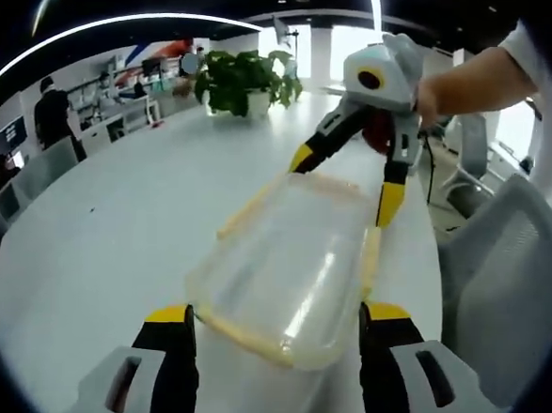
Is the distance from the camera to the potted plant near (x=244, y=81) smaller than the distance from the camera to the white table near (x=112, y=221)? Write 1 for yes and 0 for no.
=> 0
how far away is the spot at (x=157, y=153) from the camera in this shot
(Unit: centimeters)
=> 48.1 centimeters
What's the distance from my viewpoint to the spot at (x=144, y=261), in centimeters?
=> 20.3 centimeters
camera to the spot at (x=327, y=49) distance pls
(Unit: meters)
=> 3.887 meters
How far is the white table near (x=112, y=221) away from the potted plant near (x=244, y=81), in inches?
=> 20.9 inches
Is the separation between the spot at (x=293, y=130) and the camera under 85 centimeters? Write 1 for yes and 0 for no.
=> 1
